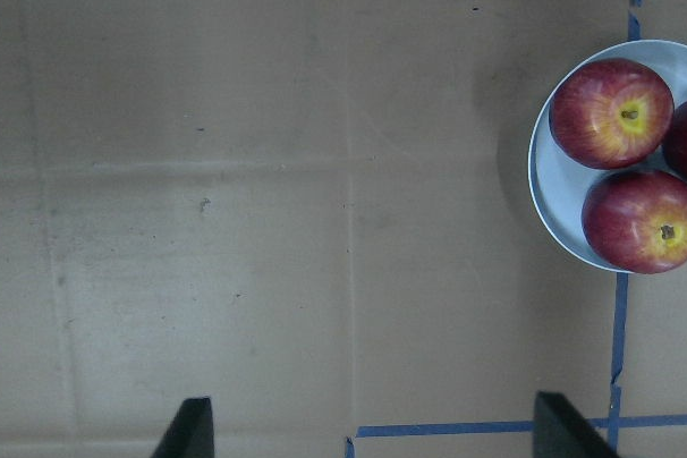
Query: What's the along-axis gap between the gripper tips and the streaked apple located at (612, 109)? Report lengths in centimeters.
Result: Around 20.6 centimeters to go.
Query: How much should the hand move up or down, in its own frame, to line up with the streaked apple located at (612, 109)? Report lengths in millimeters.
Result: The up/down move of the end effector in its own frame that lines it up with the streaked apple located at (612, 109) is 111 millimeters up.
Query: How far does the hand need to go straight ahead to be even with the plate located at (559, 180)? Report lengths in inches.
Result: It's 10.5 inches.
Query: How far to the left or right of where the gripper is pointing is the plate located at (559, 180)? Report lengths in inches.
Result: It's 6.6 inches right.
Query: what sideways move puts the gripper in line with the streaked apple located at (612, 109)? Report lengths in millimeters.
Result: Roughly 175 millimeters right for the streaked apple located at (612, 109).
